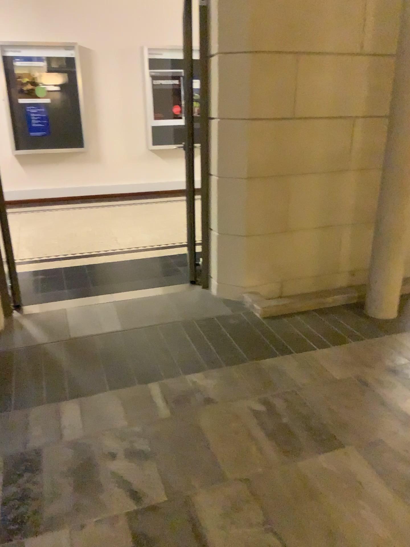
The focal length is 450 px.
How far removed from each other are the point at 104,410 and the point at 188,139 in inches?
82.0

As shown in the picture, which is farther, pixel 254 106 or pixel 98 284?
pixel 98 284

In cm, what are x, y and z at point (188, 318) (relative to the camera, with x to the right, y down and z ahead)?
(-11, 35, 314)

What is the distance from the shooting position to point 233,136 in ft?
10.0

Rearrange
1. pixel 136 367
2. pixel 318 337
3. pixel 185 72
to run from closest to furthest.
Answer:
pixel 136 367
pixel 318 337
pixel 185 72

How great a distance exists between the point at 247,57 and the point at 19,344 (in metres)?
2.29

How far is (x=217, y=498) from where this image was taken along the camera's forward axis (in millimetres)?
1739

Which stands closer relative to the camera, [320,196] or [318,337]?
[318,337]

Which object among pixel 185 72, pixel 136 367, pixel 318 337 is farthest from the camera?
pixel 185 72

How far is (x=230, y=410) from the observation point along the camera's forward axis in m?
2.23

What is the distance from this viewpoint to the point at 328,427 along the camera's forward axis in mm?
2111

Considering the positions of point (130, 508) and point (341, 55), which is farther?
point (341, 55)

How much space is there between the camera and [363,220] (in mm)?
3562

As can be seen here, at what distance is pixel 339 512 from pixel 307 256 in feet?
6.90

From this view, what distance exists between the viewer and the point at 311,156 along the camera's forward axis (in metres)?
3.23

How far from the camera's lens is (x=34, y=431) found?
6.79 ft

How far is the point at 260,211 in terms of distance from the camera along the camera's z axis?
3.24m

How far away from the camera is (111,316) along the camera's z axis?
3.18 m

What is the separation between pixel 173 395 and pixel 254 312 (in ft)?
3.55

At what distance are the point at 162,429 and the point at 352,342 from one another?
4.57 feet

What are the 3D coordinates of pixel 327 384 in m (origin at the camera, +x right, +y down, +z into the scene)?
(0.66, 0.63, 2.43)

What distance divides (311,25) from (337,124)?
2.18 ft

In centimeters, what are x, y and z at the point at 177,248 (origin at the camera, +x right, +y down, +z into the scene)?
(-28, -20, 470)
